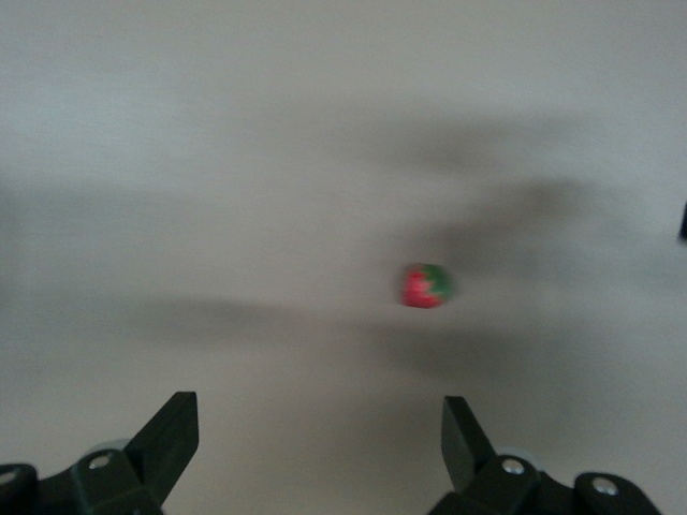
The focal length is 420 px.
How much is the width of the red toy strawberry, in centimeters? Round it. 4 cm
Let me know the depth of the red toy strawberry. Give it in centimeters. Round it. 31 cm
